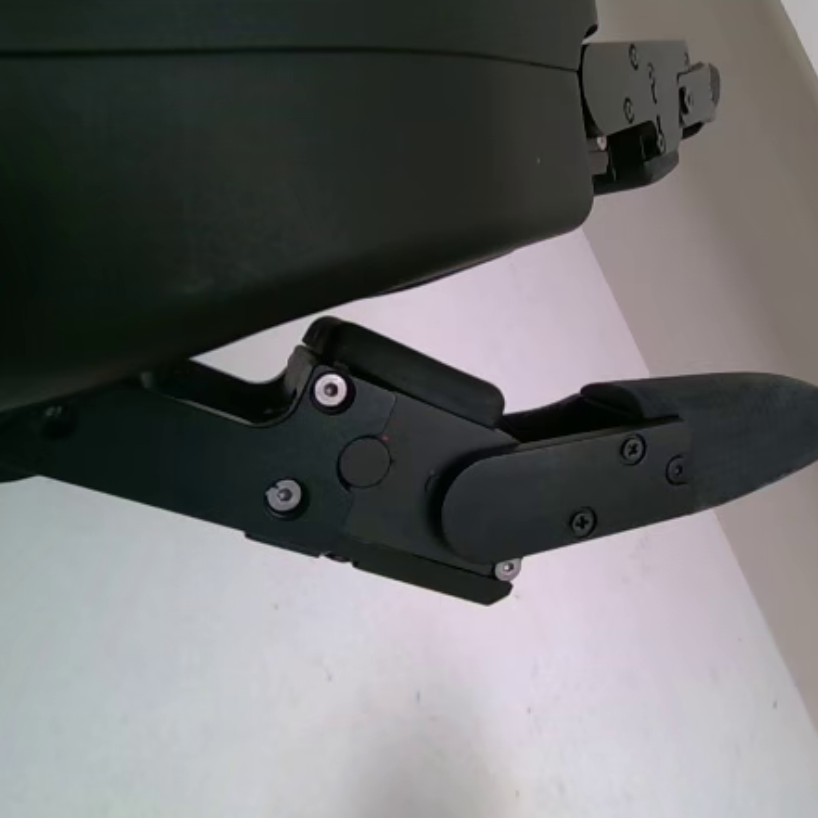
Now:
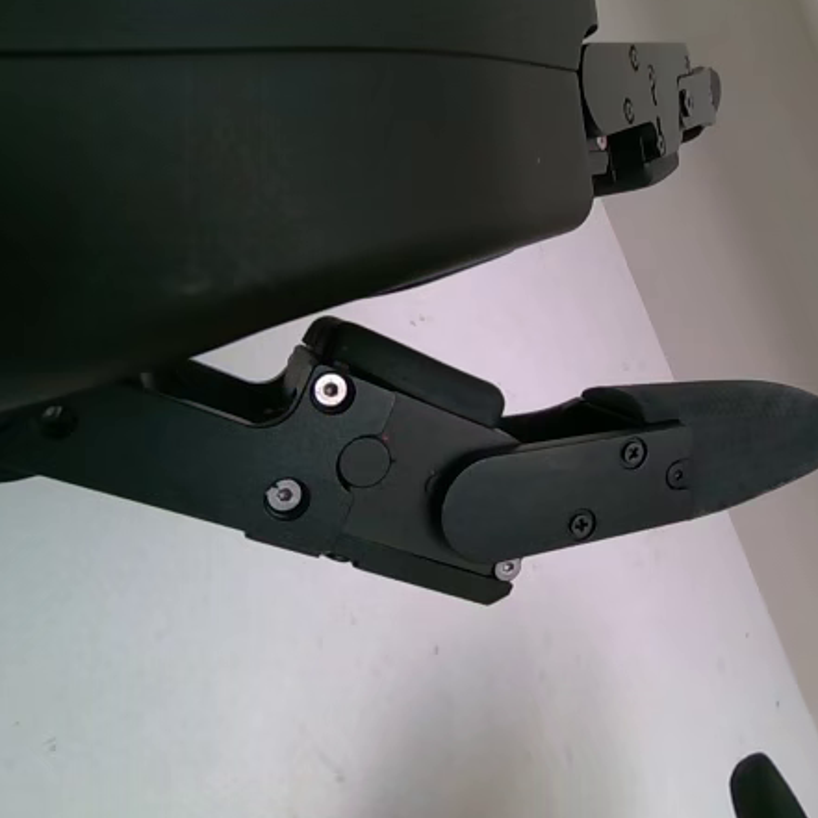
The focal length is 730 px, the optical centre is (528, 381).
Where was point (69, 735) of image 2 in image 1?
out of view
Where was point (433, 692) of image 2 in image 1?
[417, 729]
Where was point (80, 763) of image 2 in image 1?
out of view
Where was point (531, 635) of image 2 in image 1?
[517, 660]
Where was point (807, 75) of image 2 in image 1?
[773, 75]
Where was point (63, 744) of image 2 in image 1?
out of view
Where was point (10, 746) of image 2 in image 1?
out of view
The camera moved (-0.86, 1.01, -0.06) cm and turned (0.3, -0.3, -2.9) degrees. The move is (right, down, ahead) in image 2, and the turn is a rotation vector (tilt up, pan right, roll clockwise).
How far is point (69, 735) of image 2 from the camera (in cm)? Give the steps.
Match in image 1: out of view, so can't triangulate
Depth by eye ≈ 13.5 cm
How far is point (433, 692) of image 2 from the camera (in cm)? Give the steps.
Match in image 1: (417, 729)
Lens distortion: small
Corrected for the turn = (417, 729) rotated by (-0.3, 0.3, 2.9) degrees = (403, 727)
Disparity in y = 727 - 692 = 35 px
Pixels from centre = 727 - 381 = 346 px
Depth = (focal length * move down - pixels from centre * move ahead) / disparity = (730 * 1.01 - 346 * (-0.06)) / 35 = (737.3 - (-20.76)) / 35 = 758.06 / 35 = 21.7 cm
